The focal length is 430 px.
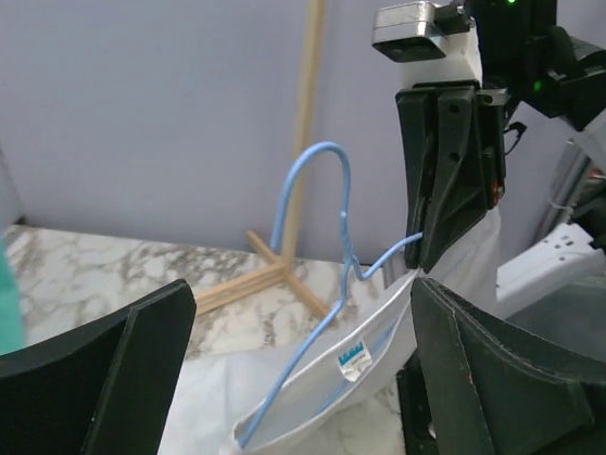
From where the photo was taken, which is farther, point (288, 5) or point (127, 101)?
point (127, 101)

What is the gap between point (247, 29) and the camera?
65.8 centimetres

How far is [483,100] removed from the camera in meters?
0.284

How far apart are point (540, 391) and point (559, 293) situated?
3.030ft

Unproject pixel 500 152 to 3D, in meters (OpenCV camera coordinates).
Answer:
(0.144, -0.055, 0.305)

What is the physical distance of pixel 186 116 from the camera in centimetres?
75.0

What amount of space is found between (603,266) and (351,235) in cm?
46.7

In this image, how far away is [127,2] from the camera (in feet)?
2.134

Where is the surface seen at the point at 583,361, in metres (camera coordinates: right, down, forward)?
(0.051, 0.024, 0.074)

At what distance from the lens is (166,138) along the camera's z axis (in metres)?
0.776

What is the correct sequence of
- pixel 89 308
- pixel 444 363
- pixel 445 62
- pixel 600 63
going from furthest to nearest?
1. pixel 89 308
2. pixel 600 63
3. pixel 445 62
4. pixel 444 363

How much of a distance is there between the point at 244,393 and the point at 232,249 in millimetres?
367

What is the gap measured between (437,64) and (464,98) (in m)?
0.035

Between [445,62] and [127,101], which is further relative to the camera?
[127,101]

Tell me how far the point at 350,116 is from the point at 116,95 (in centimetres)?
39.8

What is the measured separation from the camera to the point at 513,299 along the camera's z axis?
520 millimetres

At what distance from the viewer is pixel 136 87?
726 millimetres

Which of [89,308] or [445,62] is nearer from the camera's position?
[445,62]

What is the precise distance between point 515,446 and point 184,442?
0.540 metres

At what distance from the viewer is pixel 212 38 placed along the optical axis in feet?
2.200

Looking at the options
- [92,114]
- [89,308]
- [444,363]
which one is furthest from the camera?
[92,114]

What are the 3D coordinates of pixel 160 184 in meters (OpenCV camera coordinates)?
(-0.274, -0.083, 0.832)

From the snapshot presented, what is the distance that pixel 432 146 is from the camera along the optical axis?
0.303 meters
